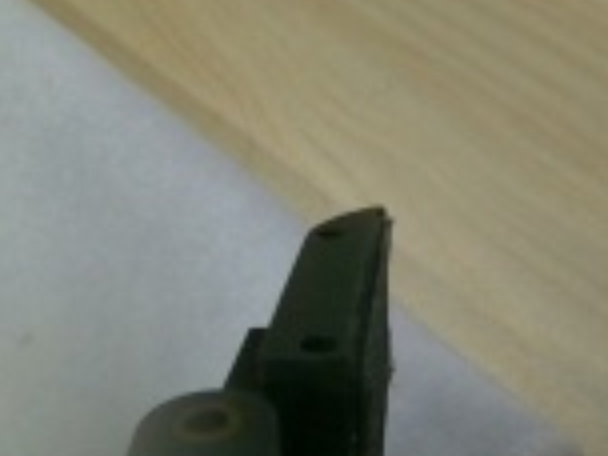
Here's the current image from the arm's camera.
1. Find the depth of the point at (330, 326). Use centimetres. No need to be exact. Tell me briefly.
Looking through the camera, the point at (330, 326) is about 8 centimetres away.
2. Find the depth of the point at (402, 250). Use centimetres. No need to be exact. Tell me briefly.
Looking through the camera, the point at (402, 250) is about 16 centimetres away.
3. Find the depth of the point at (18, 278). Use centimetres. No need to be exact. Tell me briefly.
Looking through the camera, the point at (18, 278) is about 19 centimetres away.
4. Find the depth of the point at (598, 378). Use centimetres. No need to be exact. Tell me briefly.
Looking through the camera, the point at (598, 378) is about 14 centimetres away.
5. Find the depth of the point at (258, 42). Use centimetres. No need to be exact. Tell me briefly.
Looking through the camera, the point at (258, 42) is about 20 centimetres away.
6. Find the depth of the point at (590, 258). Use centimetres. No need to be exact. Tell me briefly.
Looking through the camera, the point at (590, 258) is about 15 centimetres away.
